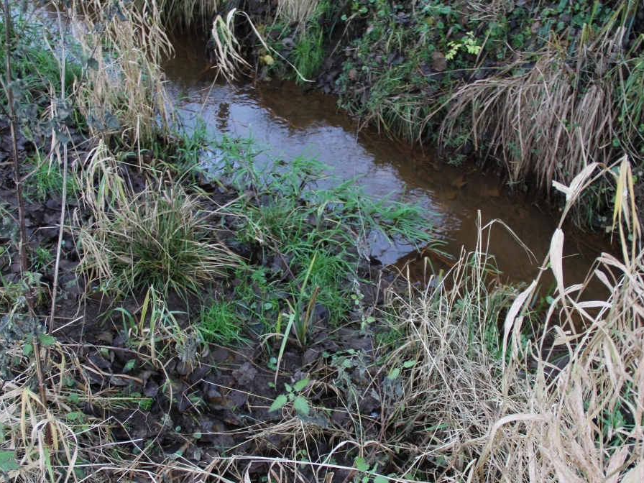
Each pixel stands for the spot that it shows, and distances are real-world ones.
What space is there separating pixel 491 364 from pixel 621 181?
1.35m

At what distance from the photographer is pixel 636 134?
367 centimetres

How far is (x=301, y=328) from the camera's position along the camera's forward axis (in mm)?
2621

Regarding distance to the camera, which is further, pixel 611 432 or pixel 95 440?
pixel 95 440

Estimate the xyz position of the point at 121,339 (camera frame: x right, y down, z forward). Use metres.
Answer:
(-0.86, 0.42, 2.52)

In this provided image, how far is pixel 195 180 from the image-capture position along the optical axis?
359cm

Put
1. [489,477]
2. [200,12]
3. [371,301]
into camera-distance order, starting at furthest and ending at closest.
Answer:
[200,12] > [371,301] > [489,477]

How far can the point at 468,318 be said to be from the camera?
262 centimetres

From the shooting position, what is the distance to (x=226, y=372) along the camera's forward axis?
98.7 inches

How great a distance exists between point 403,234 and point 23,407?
94.0 inches

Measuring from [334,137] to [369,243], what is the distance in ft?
4.26

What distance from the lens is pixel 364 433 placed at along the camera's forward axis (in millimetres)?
2290

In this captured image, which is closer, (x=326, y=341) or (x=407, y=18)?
(x=326, y=341)

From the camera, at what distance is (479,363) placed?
250 centimetres

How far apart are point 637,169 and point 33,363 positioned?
3473mm

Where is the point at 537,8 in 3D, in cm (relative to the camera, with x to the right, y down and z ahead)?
(150, -163, 410)

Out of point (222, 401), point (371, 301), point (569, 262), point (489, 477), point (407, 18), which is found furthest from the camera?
point (407, 18)

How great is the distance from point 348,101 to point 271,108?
639mm

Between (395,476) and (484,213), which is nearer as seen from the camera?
(395,476)

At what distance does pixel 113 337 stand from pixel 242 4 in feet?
12.5

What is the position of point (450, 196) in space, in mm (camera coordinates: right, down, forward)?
(886, -310, 4060)

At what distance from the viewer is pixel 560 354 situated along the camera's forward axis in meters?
2.97

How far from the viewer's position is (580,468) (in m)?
1.60
